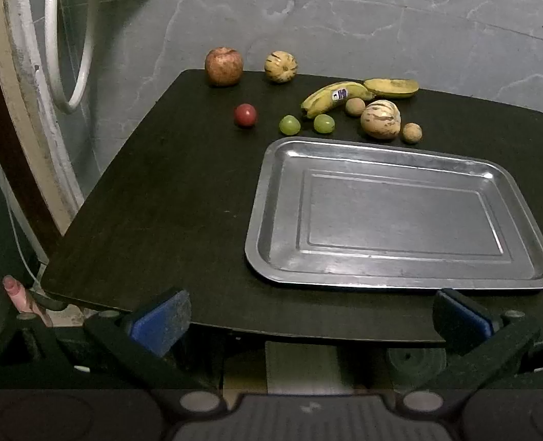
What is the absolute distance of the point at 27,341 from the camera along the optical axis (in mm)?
80

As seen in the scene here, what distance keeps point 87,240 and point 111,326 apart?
289mm

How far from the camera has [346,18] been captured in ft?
1.78

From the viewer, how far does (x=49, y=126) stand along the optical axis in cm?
62.2

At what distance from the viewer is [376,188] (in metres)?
0.40

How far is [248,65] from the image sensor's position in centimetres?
62.1

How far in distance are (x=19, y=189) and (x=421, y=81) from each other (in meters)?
0.84

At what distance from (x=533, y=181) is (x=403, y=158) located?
0.663 feet

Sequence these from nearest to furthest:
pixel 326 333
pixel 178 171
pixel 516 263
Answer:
pixel 326 333
pixel 516 263
pixel 178 171

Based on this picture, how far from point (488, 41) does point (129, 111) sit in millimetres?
692

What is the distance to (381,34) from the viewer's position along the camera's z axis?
551 millimetres

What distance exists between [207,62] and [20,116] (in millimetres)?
370

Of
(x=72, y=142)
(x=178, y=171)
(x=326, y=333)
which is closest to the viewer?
(x=326, y=333)

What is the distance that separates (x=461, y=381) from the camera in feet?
0.20

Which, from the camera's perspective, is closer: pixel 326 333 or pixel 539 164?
pixel 326 333

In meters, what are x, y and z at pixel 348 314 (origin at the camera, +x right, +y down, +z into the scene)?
(0.061, 0.077, 0.298)

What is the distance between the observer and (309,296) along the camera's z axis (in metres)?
0.31

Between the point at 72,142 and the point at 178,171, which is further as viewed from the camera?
the point at 72,142

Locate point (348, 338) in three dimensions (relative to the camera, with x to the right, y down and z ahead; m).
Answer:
(0.058, 0.093, 0.282)

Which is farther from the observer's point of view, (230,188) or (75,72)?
(75,72)

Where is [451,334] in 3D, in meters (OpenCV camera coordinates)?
(0.059, 0.039, 0.113)

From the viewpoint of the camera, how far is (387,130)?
1.456ft

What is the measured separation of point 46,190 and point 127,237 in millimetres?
487
